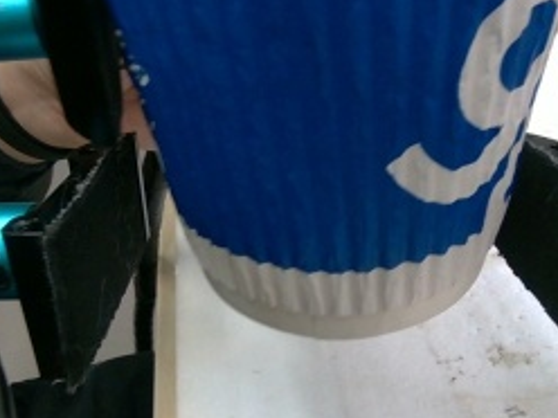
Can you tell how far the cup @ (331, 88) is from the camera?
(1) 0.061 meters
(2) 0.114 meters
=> (1)
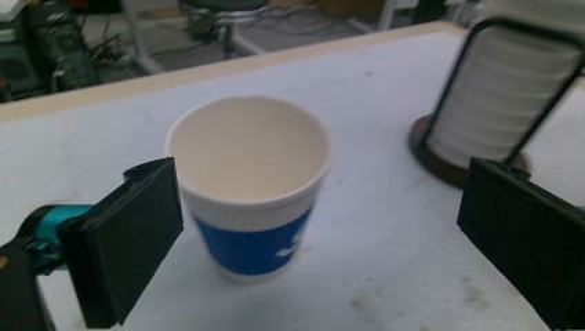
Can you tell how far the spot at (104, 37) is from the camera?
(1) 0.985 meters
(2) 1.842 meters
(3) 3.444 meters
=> (2)
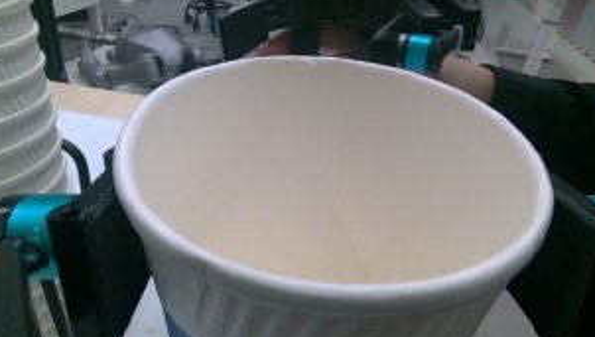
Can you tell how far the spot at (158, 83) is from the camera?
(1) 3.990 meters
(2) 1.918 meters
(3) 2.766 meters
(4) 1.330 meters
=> (2)
